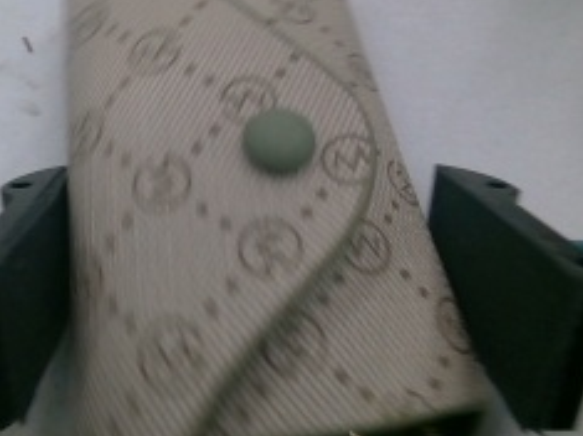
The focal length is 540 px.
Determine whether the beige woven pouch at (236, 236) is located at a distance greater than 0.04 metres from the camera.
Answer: yep
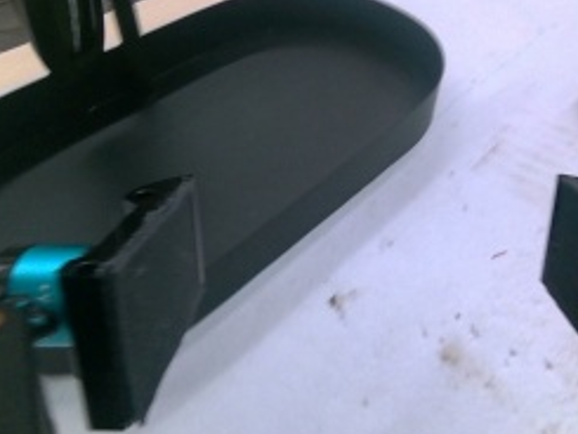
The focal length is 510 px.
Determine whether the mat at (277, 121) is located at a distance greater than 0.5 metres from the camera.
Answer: nope
